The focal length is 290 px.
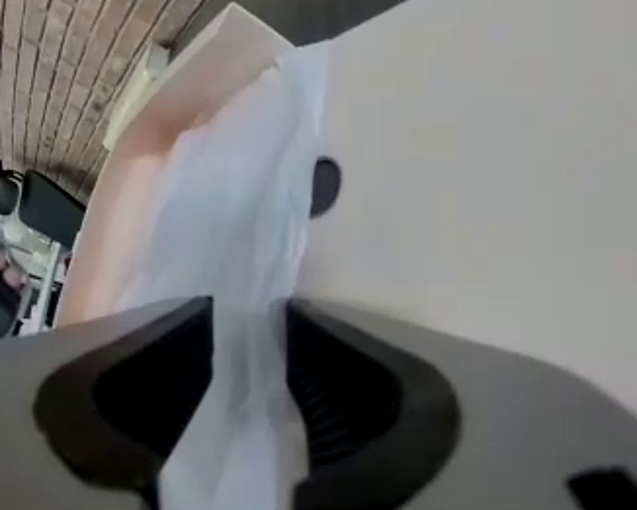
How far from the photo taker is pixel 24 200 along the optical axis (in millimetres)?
844

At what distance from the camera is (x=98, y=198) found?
0.725 ft

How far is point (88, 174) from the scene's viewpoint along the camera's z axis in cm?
100.7

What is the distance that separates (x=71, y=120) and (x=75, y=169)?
14.71 inches

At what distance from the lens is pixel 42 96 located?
0.55 meters

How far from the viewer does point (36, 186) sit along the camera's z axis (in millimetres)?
829

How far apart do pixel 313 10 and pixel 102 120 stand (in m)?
0.89

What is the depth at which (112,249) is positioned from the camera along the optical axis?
23.1cm

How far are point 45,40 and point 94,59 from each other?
140 millimetres

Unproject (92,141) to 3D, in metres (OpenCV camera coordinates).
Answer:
(-0.790, -0.356, 0.791)

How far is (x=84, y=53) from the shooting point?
0.45 metres

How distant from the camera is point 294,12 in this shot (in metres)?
0.17

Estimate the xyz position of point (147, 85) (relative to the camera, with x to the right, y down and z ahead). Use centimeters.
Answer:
(-30.4, -29.2, 40.7)

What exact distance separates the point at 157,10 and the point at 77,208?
2.903 feet

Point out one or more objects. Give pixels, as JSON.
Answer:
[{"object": "paper", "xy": [243, 245]}]
